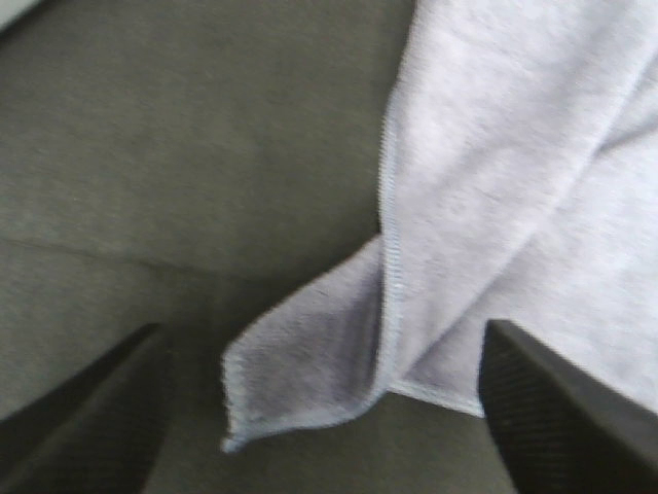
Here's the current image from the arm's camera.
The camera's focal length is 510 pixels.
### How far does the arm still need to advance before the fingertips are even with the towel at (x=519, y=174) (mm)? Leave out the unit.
94

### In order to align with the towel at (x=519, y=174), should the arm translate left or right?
right

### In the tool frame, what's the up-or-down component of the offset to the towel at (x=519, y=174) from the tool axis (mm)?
19 up

